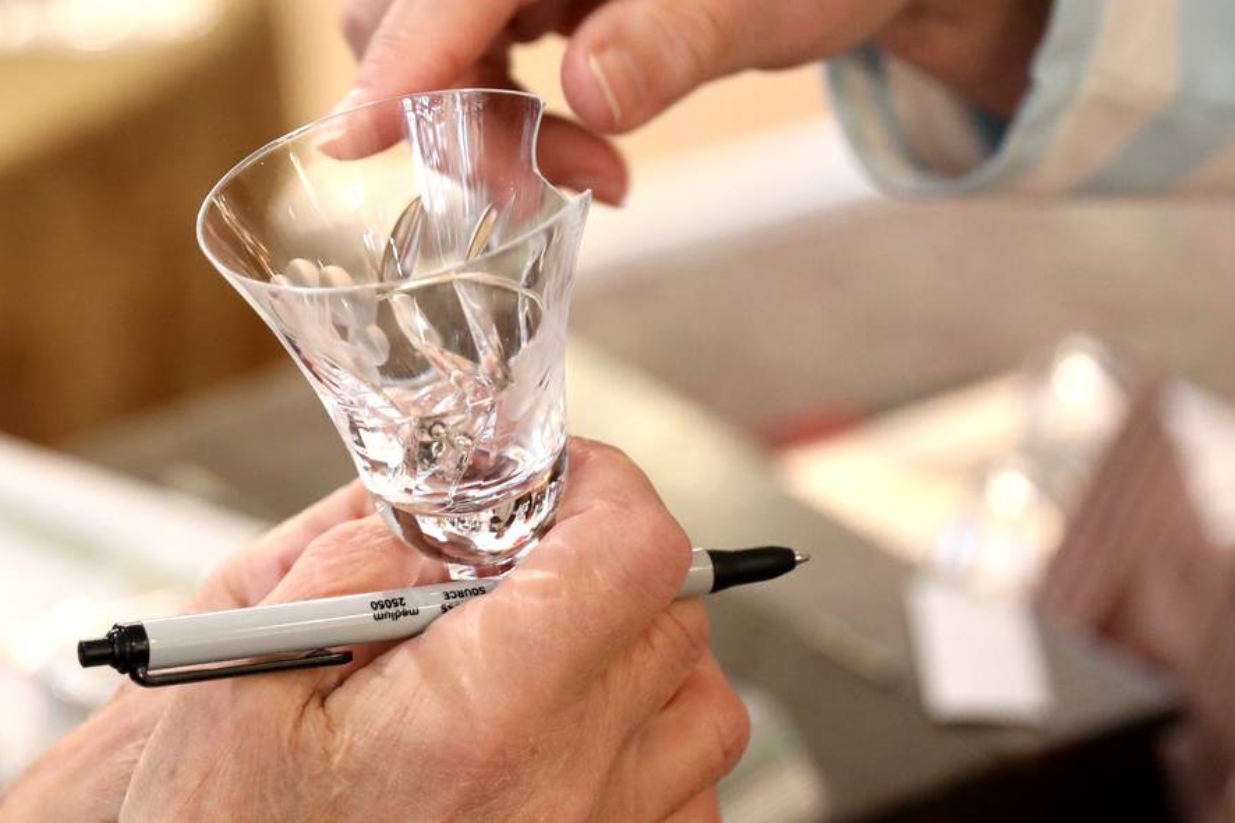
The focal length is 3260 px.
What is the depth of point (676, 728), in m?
0.621
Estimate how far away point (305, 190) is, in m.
0.651
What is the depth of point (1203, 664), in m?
1.076
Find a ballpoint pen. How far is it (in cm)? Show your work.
Location: (349, 621)
Edge pixels: (84, 663), (806, 554)
Size in pixels = √((806 − 84)² + (663 − 554)²) = 730 px
True size ≈ 13.1 cm
Depth = focal length × true size ÷ size in pixels = 3260 × 13.1 ÷ 730 = 58.5 cm
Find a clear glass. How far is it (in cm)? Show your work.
Location: (421, 303)
Edge pixels: (353, 110), (509, 564)
Size in pixels = √((509 − 353)² + (564 − 110)²) = 480 px
True size ≈ 9.1 cm
Depth = focal length × true size ÷ size in pixels = 3260 × 9.1 ÷ 480 = 61.8 cm
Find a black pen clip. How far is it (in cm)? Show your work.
Location: (239, 668)
Edge pixels: (127, 677), (354, 657)
Size in pixels = √((354 − 127)² + (677 − 657)²) = 228 px
True size ≈ 4.1 cm
Depth = focal length × true size ÷ size in pixels = 3260 × 4.1 ÷ 228 = 58.6 cm
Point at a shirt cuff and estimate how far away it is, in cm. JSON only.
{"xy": [955, 126], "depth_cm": 80.5}
